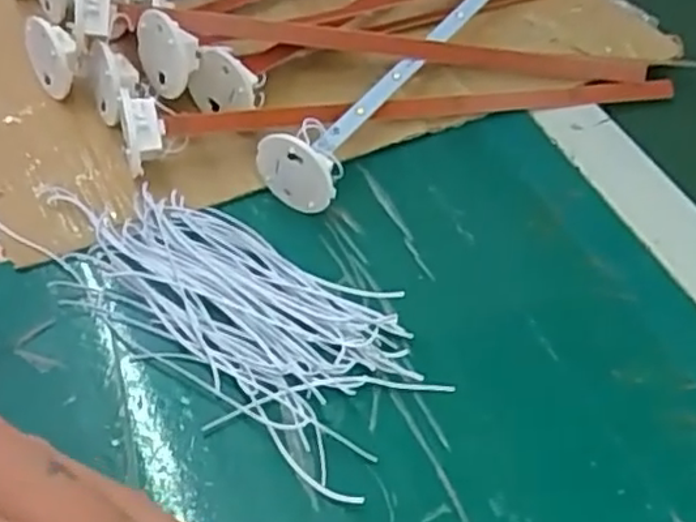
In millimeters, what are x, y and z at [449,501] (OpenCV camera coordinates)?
(35, 84, 274)

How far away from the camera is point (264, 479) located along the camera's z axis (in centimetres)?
27.8

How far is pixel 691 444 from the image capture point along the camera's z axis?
0.969ft

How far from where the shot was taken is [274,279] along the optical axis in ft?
1.061

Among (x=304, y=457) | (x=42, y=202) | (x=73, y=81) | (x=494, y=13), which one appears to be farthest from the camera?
(x=494, y=13)

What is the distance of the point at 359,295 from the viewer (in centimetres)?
31.8

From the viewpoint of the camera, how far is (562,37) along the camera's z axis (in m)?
0.451

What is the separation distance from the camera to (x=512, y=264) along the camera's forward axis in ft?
1.132

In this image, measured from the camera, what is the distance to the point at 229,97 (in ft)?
1.235

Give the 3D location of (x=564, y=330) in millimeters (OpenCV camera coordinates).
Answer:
(88, 29, 324)

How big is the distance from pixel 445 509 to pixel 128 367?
5.10 inches

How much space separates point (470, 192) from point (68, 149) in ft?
0.624

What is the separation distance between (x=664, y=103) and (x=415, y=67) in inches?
5.60

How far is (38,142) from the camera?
374 millimetres

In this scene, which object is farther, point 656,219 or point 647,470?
point 656,219

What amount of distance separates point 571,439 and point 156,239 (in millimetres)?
185

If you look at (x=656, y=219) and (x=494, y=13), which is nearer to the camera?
(x=656, y=219)

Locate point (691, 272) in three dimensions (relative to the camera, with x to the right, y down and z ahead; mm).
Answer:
(151, 5, 356)

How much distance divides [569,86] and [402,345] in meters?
0.192

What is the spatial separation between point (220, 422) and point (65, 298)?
0.287ft

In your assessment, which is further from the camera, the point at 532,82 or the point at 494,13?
the point at 494,13

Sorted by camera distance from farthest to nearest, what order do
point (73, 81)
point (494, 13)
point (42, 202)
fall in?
point (494, 13), point (73, 81), point (42, 202)

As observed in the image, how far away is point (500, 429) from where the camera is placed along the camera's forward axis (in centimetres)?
29.6
